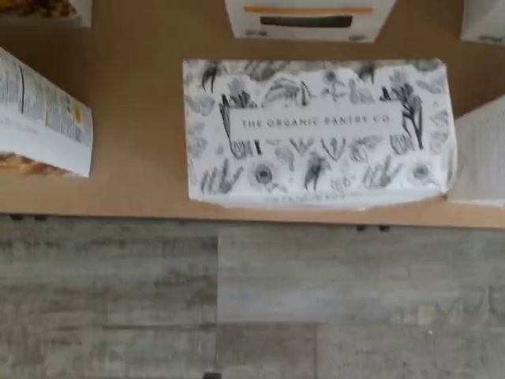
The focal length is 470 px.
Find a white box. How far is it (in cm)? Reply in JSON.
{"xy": [321, 20], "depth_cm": 36.2}
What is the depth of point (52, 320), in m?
0.469
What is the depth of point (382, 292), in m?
0.464
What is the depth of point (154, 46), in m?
0.408
